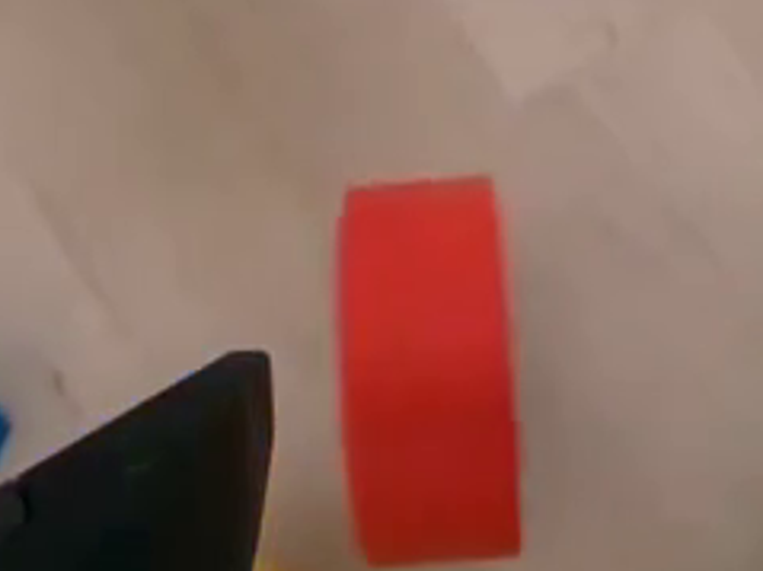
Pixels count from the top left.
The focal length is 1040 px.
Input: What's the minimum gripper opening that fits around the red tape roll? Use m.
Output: 0.024
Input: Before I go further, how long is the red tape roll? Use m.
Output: 0.058
